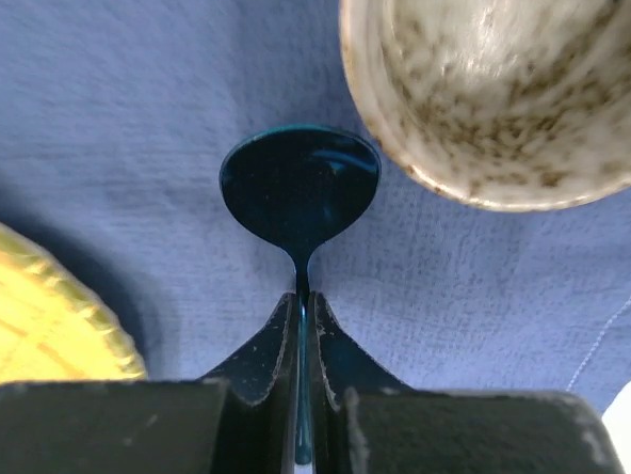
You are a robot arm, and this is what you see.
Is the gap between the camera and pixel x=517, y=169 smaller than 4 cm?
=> no
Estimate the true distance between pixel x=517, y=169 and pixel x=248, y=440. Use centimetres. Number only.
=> 7.9
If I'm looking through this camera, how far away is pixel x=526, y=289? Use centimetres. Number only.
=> 14.1
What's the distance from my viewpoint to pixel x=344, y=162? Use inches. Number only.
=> 4.5
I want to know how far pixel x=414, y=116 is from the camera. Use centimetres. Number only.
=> 8.8
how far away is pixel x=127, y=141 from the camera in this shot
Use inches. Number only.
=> 4.7
